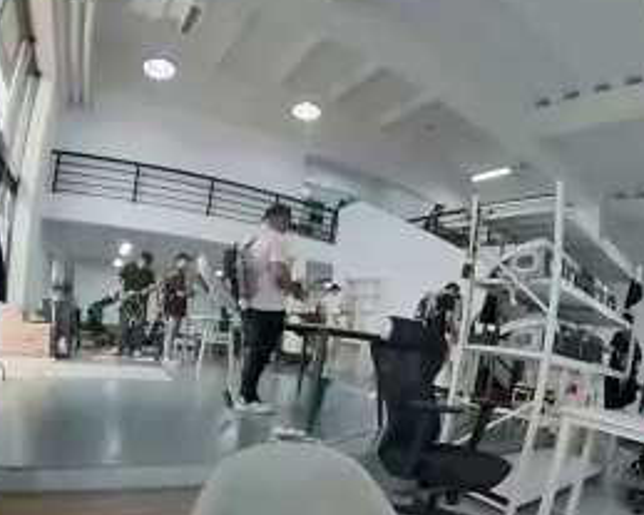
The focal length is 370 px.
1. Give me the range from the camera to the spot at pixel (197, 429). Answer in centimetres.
198.2
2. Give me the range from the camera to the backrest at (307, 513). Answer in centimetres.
43.7
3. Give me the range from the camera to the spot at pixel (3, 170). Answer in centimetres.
386.5
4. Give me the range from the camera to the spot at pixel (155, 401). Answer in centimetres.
248.7
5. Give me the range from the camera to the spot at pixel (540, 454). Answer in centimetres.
289.2
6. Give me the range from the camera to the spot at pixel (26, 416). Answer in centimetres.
162.6
